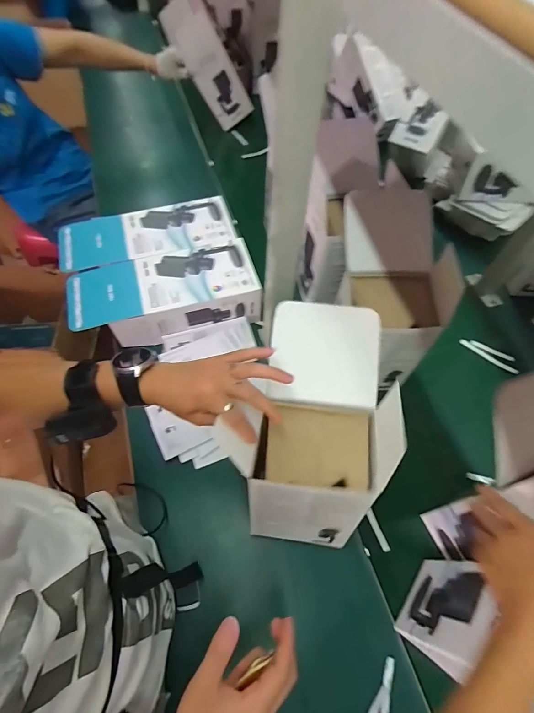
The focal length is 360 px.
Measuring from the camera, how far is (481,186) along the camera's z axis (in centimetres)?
89.7

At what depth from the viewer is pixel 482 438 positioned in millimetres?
691

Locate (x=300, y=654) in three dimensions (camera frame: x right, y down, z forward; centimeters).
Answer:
(5.0, 44.5, 53.5)

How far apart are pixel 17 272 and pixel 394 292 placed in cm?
118.3

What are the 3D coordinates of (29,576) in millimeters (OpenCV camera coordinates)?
(-198, 184, 299)

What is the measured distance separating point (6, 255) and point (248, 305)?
1.798m

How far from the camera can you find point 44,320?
54.49 inches

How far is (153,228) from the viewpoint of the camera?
0.807 m

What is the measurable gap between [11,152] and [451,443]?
1.349m

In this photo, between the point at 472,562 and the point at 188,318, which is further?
the point at 188,318

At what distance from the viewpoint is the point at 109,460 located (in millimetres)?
1196

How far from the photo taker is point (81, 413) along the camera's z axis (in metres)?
0.393

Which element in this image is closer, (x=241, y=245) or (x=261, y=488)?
(x=261, y=488)

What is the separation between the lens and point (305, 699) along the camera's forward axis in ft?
1.646

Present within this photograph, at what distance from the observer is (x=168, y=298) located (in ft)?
2.312

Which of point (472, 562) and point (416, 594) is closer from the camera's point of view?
point (472, 562)

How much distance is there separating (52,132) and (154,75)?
1.192 ft

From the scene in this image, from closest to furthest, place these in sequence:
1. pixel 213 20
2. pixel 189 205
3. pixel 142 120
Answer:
pixel 189 205 → pixel 142 120 → pixel 213 20

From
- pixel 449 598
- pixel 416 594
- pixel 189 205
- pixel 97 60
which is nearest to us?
pixel 449 598

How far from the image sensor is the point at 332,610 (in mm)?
555

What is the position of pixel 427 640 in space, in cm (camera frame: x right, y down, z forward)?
(20.2, 35.8, 45.1)

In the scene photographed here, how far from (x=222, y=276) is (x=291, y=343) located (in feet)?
0.911

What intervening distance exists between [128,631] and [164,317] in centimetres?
49.5
